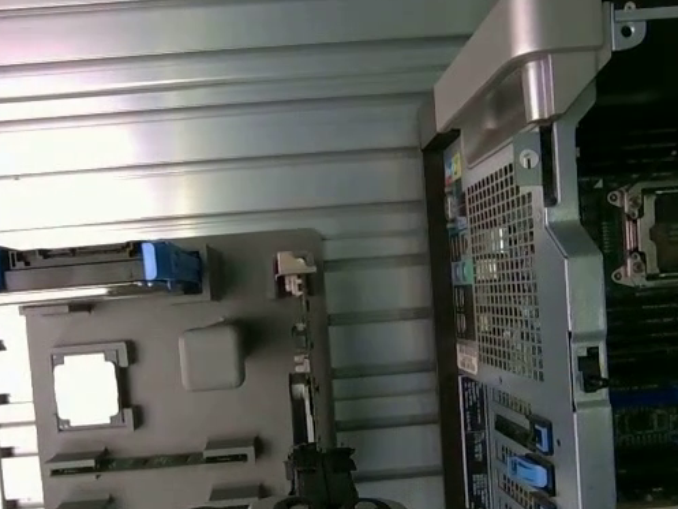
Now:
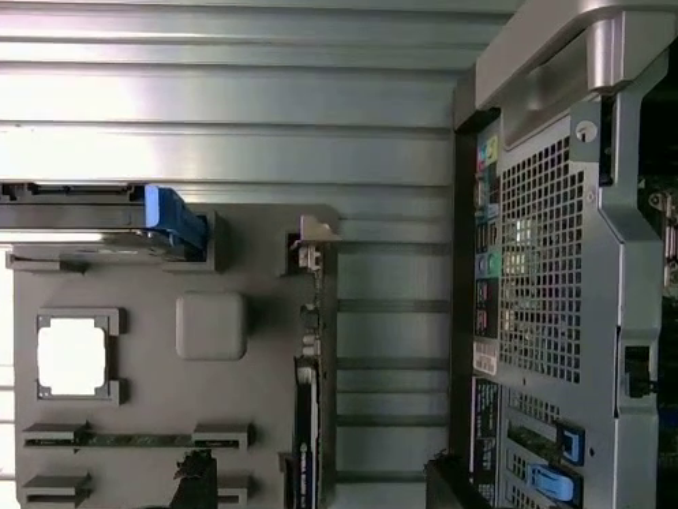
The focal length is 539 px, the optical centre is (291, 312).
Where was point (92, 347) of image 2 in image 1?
[104, 379]
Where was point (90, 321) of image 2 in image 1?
[100, 355]
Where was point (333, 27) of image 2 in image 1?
[301, 63]
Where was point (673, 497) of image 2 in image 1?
[654, 471]
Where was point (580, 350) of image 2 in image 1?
[542, 352]
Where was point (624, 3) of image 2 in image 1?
[549, 47]
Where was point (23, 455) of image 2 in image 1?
[50, 484]
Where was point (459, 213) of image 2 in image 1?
[431, 227]
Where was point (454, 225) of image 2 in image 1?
[429, 238]
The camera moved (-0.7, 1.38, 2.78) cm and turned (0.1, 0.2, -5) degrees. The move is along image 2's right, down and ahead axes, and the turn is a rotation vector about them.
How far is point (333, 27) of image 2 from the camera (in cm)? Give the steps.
Same point in image 1: (301, 63)
Lens distortion: small
Corrected for the turn = (301, 63) rotated by (-0.1, -0.2, 5) degrees = (321, 66)
Disparity in y = 66 - 27 = 39 px
Pixels from centre = 66 - 312 = -246 px
Depth = (focal length · move down - pixels from centre · move ahead) / disparity = (539 · 1.38 - (-246) · 2.78) / 39 = (743.82 - (-683.88)) / 39 = 1427.7 / 39 = 36.6 cm
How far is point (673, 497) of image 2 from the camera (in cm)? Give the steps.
Same point in image 1: (654, 471)
Lens distortion: small
Corrected for the turn = (654, 471) rotated by (-0.1, -0.2, 5) degrees = (636, 503)
Disparity in x = 636 - 673 = -37 px
Pixels from centre = 636 - 291 = 345 px
Depth = (focal length · move right - pixels from centre · move ahead) / disparity = (539 · (-0.7) - 345 · 2.78) / (-37) = (-377.3 - 959.1) / (-37) = -1336.4 / (-37) = 36.1 cm
